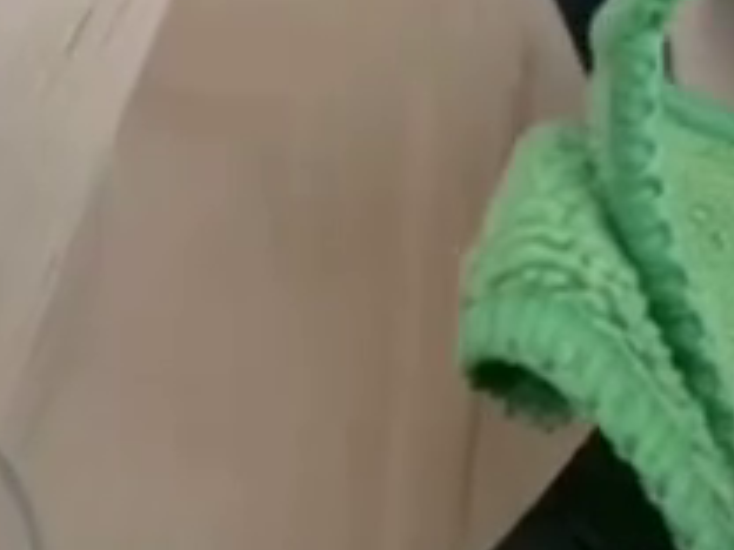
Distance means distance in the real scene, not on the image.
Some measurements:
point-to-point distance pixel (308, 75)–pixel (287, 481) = 8.0 centimetres
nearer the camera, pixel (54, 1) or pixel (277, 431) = Pixel (277, 431)
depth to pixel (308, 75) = 21.5 centimetres
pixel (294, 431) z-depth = 17.4 centimetres
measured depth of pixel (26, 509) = 16.9 centimetres
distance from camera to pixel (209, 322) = 18.5 centimetres
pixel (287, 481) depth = 17.0 centimetres
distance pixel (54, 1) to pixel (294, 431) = 10.3 centimetres
